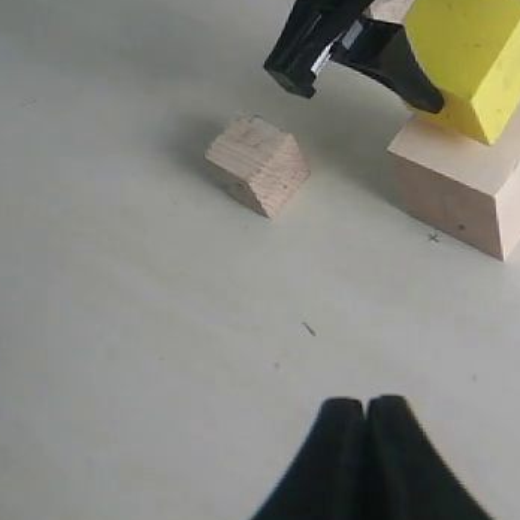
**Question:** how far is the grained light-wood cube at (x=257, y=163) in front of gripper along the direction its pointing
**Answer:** 40.6cm.

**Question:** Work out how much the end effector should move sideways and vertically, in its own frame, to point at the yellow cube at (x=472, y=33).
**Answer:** 6.2cm right, then 4.4cm up.

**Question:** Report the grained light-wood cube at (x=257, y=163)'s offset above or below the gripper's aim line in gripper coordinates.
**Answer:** 5.2cm down.

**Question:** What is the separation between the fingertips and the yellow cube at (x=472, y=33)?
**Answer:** 30.2cm.

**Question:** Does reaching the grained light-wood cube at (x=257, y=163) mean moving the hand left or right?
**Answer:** Left.

